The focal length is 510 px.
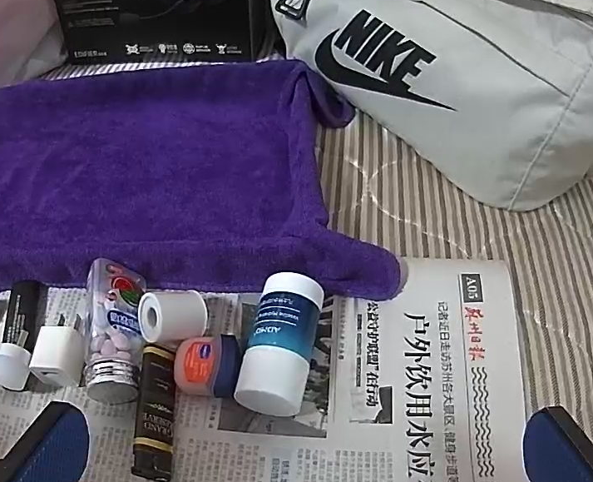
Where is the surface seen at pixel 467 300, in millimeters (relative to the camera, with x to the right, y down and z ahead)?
(107, 37, 307)

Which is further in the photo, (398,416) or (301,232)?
(301,232)

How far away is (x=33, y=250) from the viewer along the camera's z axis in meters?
0.301

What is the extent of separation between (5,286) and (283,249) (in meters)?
0.202

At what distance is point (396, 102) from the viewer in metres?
0.381

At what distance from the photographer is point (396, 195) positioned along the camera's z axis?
0.382m

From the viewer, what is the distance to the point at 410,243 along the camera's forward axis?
13.84 inches

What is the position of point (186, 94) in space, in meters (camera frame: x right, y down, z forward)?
(-0.099, -0.132, 0.440)

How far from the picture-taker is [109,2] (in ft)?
1.494

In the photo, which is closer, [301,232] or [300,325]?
[300,325]

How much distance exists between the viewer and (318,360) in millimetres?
294

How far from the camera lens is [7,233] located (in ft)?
1.162

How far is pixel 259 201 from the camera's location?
0.369 m

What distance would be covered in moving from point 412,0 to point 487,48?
0.258ft

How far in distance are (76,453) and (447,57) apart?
0.327 metres

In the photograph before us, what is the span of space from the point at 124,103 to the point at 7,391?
0.277 metres

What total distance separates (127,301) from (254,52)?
320 millimetres

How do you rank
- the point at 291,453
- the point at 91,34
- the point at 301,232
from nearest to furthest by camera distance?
the point at 291,453, the point at 301,232, the point at 91,34

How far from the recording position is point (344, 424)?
0.877ft

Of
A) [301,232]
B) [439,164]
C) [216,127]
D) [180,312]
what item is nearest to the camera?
[180,312]

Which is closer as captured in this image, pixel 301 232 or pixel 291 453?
pixel 291 453

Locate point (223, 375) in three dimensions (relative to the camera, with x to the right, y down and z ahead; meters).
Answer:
(-0.040, 0.073, 0.268)

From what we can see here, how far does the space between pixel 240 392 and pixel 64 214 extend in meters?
0.210
